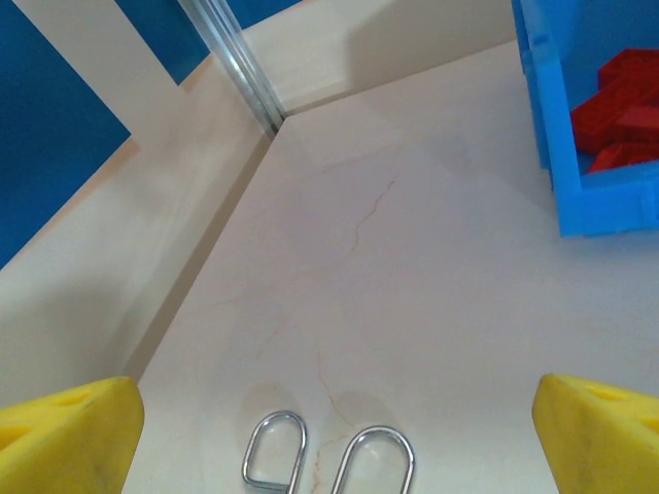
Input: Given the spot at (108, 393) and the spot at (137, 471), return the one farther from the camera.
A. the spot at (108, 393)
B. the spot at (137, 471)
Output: B.
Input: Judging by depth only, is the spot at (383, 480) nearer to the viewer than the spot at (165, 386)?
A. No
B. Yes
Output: B.
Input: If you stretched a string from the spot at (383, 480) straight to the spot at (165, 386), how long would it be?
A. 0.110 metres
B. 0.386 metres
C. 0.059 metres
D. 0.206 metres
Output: D.
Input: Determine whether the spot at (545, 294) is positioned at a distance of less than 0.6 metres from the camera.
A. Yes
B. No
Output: A.
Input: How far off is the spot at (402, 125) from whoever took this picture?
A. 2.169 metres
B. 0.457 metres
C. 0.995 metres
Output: B.
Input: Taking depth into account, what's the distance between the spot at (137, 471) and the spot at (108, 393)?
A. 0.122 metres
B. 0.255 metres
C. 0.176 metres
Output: B.
